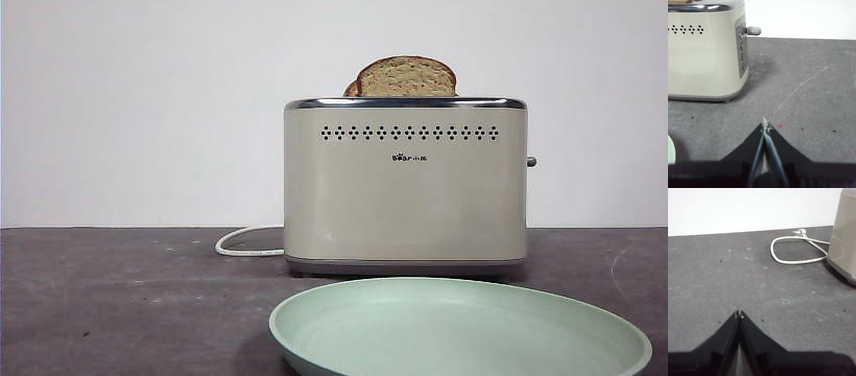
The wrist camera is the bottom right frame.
Could you work out the full three-part move from my fingertips to the toaster @ (847, 236)?
21.5cm to the right / 2.7cm up / 25.3cm forward
